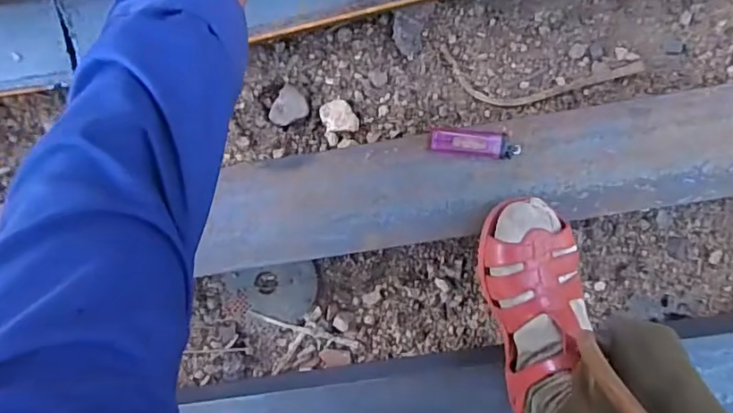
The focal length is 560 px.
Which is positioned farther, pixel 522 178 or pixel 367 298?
pixel 367 298

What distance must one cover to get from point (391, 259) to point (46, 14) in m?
0.447

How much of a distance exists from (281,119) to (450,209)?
213 millimetres

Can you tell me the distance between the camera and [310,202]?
0.528 m

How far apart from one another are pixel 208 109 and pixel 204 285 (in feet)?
1.188

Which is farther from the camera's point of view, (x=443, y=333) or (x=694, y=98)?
(x=443, y=333)

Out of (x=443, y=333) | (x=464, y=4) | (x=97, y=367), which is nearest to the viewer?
(x=97, y=367)

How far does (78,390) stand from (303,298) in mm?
442

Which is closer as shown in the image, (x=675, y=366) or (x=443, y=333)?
(x=675, y=366)

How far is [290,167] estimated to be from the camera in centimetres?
52.6

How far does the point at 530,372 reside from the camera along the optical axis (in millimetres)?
485

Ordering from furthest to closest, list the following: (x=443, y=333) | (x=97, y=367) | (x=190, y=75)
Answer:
1. (x=443, y=333)
2. (x=190, y=75)
3. (x=97, y=367)

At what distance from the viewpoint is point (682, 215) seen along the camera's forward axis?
59.0 cm

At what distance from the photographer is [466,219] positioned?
52.1cm

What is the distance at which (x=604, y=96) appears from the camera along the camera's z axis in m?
0.572

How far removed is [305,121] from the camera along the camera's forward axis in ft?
2.002

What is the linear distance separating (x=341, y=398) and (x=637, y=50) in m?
0.473

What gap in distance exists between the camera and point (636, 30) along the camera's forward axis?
562 mm

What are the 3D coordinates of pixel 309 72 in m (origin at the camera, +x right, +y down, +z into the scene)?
(-0.061, -0.142, 0.597)

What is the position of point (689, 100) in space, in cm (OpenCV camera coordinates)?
(28.3, -9.3, 49.0)

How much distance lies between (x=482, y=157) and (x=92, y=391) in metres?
0.390

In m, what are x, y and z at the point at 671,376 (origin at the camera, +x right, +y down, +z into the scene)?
(0.186, 0.104, 0.341)

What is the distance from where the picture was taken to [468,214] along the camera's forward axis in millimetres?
520
